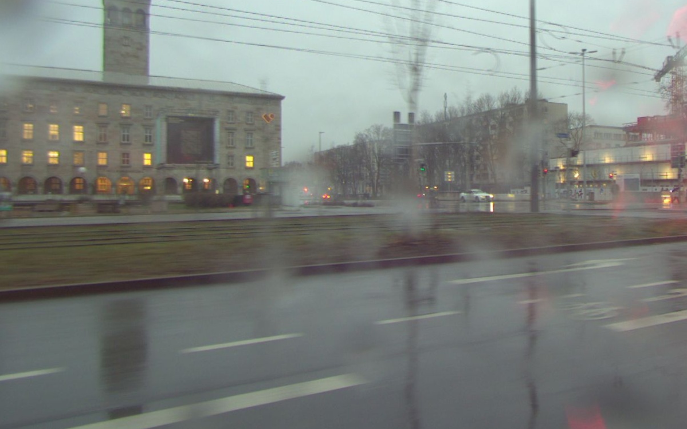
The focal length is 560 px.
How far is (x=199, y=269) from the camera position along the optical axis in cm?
892

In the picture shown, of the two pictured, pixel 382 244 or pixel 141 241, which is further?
pixel 141 241

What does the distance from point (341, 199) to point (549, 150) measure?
1218 inches

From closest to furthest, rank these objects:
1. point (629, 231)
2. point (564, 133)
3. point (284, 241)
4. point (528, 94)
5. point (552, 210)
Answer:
point (284, 241)
point (629, 231)
point (552, 210)
point (564, 133)
point (528, 94)

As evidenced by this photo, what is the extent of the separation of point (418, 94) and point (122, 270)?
6707mm

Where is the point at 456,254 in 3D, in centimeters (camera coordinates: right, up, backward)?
(211, -73, -1037)

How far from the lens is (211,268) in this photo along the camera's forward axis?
8.97 meters

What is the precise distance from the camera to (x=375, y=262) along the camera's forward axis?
9.68m

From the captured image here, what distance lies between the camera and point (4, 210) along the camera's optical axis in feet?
113

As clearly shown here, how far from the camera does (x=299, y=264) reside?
9.19m

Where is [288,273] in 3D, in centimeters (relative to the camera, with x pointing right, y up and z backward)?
(-82, -87, -905)

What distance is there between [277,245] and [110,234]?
5559mm

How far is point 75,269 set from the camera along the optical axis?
9130 millimetres

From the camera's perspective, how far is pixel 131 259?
10036mm

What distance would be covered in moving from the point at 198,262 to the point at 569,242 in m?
7.41

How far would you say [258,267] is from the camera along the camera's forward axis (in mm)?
8870

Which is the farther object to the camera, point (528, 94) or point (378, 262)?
point (528, 94)

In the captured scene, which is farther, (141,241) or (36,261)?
(141,241)

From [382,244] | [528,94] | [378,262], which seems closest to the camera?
[378,262]

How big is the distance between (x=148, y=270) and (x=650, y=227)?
12.0m

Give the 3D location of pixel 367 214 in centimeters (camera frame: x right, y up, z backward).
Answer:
(97, -1, -2189)

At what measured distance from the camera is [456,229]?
1426cm

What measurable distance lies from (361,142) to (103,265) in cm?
4084
